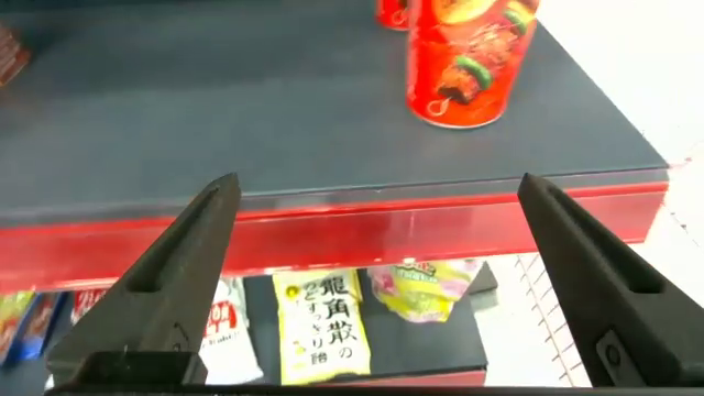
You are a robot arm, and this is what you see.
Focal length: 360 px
range to the red can at 468,55:
7.7 inches
more remote of the spot at 658,288 and the spot at 243,123:
The spot at 243,123
direct distance the red can at 468,55–the spot at 243,123:
6.0 inches
est. distance the spot at 628,178 to the spot at 40,19:
20.8 inches
additional distance the spot at 40,19 beyond the spot at 631,369:
11.5 inches
